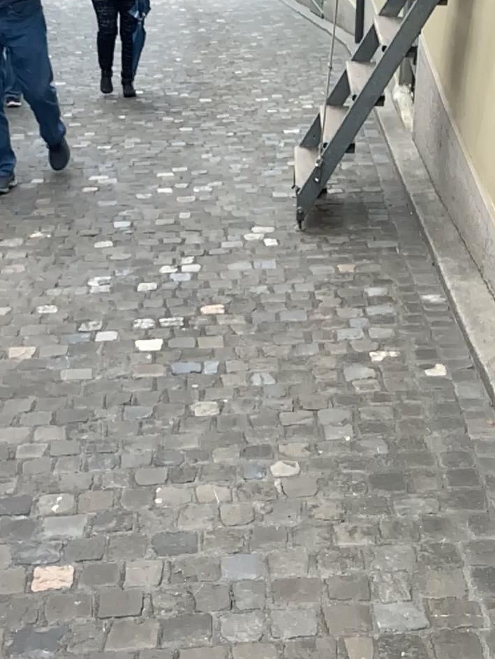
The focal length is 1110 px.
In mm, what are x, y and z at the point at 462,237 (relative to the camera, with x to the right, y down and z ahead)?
(881, -377, 4536)

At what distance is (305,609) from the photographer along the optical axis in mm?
2321

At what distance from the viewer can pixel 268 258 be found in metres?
4.56

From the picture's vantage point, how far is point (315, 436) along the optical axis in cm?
307

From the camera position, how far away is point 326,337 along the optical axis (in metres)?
3.77

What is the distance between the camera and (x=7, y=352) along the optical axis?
12.2 feet

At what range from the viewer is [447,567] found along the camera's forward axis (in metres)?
2.46

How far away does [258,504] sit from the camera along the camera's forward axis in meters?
2.73

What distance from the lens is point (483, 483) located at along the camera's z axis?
9.21 ft

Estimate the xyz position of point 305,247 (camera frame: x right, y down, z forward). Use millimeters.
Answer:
(244, -343, 4671)

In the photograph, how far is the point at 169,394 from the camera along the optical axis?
335 centimetres

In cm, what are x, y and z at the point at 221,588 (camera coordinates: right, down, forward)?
(-6, 56, 240)
